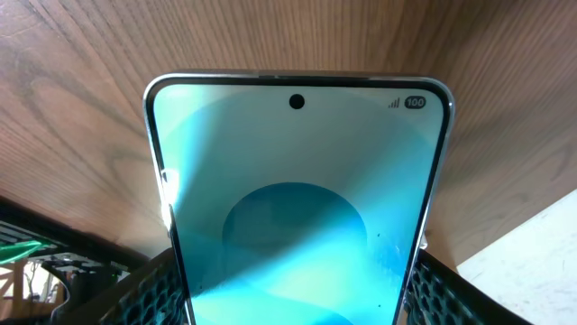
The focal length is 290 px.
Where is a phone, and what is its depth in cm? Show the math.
Pixel: (297, 157)
Edges: (161, 199), (430, 199)
Size in the image = 430 - 161 = 269 px
Real size ≈ 7.1 cm
Distance from the camera = focal length * real size / size in the image = 290 * 7.1 / 269 = 7.7 cm
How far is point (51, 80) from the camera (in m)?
0.192
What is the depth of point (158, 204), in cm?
35.8
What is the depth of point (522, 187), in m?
0.421
